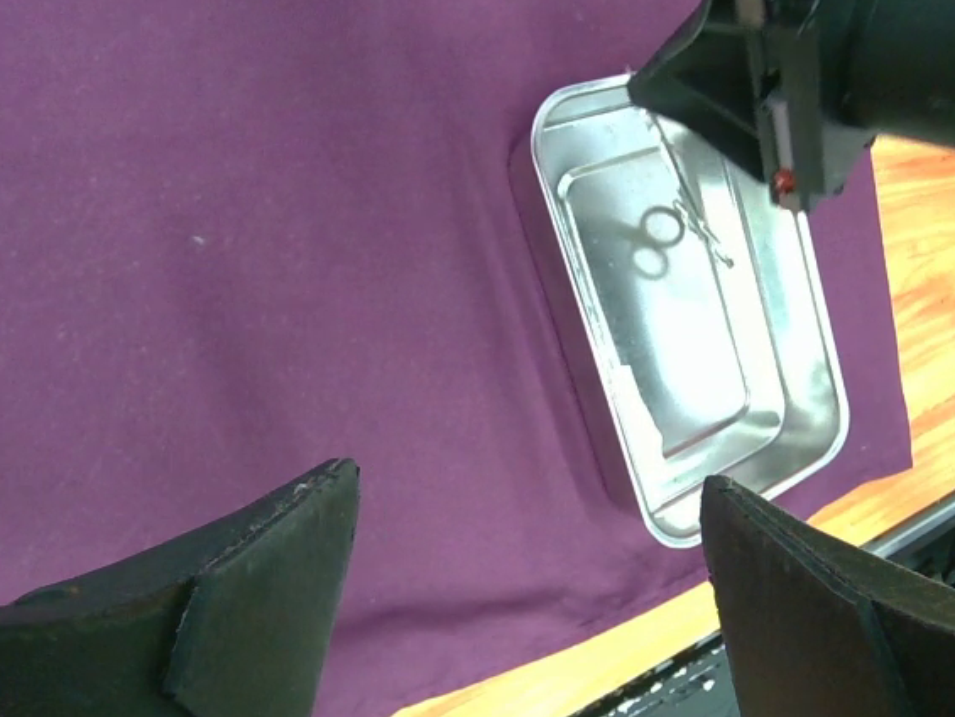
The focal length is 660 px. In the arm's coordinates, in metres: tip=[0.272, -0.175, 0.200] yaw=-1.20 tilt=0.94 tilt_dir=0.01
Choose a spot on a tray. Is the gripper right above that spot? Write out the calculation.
Tray: pixel (690, 308)
Going straight down, the gripper lands at: (366, 428)
Gap right in the picture: about 0.192 m
Gap up in the picture: about 0.070 m
Picture right, in the arm's axes = (cos(yaw), sin(yaw)) = (cos(-1.20), sin(-1.20)) = (0.362, -0.932)
Picture up, in the arm's axes = (-sin(yaw), cos(yaw)) = (0.932, 0.362)
Move = gap right * picture right + gap up * picture up = 0.192 * (0.362, -0.932) + 0.070 * (0.932, 0.362) = (0.135, -0.154) m
Goal = tip + move = (0.272, -0.175) + (0.135, -0.154) = (0.407, -0.329) m
Distance to move = sqrt(0.135^2 + (-0.154)^2) = 0.205 m
Lined up (within 0.02 m)? 0.205 >= 0.02, so no
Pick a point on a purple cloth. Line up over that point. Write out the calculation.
Purple cloth: pixel (254, 257)
Going straight down, the gripper lands at: (366, 428)
Gap right in the picture: about -0.052 m
Gap up in the picture: about 0.077 m
Picture right, in the arm's axes = (cos(yaw), sin(yaw)) = (cos(-1.20), sin(-1.20)) = (0.362, -0.932)
Picture up, in the arm's axes = (-sin(yaw), cos(yaw)) = (0.932, 0.362)
Move = gap right * picture right + gap up * picture up = -0.052 * (0.362, -0.932) + 0.077 * (0.932, 0.362) = (0.053, 0.076) m
Goal = tip + move = (0.272, -0.175) + (0.053, 0.076) = (0.325, -0.099) m
Distance to move = sqrt(0.053^2 + 0.076^2) = 0.093 m
Lined up before moving (within 0.02 m)? 0.093 >= 0.02, so no
